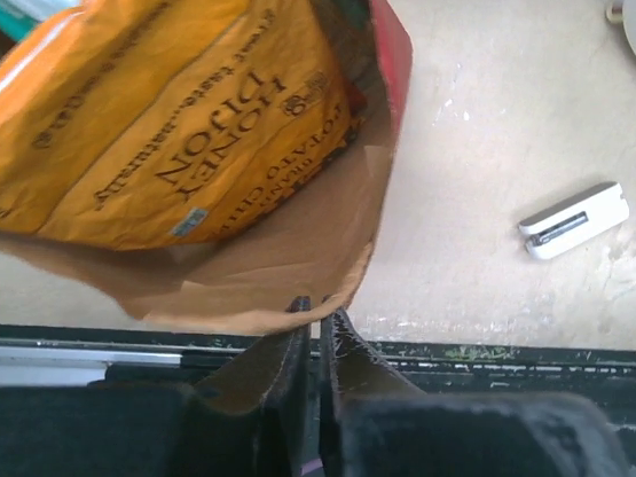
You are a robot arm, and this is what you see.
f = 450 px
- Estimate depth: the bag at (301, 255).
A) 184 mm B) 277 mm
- B
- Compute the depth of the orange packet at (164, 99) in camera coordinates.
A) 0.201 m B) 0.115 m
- A
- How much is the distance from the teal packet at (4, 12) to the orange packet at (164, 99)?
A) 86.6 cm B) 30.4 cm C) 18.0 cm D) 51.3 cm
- C
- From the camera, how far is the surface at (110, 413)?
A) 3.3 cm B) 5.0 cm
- A
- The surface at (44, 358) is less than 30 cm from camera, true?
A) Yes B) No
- B
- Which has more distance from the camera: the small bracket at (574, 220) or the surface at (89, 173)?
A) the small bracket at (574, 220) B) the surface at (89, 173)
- A
